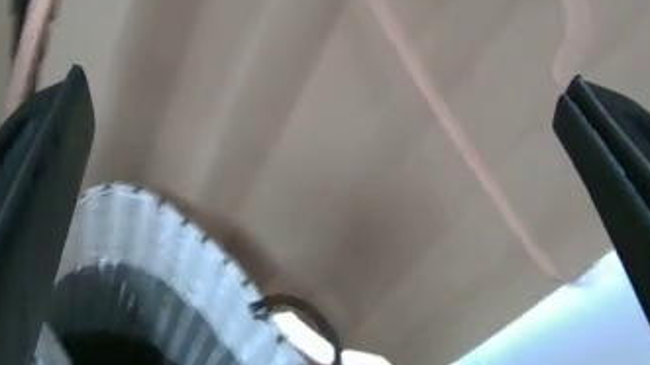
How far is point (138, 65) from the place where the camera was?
2.608ft

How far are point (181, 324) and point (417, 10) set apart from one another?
1.710ft

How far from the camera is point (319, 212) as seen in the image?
1.052 meters

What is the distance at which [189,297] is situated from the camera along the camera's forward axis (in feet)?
2.783

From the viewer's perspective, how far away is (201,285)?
2.704 feet

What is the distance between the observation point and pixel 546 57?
0.788 metres

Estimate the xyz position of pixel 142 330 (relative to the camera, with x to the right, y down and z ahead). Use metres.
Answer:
(-0.268, 0.216, 0.941)

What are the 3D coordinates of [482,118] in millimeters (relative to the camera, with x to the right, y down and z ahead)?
(212, -88, 877)

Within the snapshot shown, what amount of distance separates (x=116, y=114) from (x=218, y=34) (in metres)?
0.208

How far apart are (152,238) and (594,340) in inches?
24.58

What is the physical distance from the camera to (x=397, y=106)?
86.1 centimetres

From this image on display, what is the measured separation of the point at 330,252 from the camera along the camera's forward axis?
3.739ft

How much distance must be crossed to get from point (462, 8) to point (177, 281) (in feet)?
1.630

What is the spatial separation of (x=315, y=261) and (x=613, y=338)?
48.8cm

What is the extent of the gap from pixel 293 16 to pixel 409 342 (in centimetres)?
76.5

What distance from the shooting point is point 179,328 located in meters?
0.894

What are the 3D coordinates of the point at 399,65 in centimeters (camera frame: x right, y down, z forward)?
(9.3, -14.8, 80.0)

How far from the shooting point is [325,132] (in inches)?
35.50
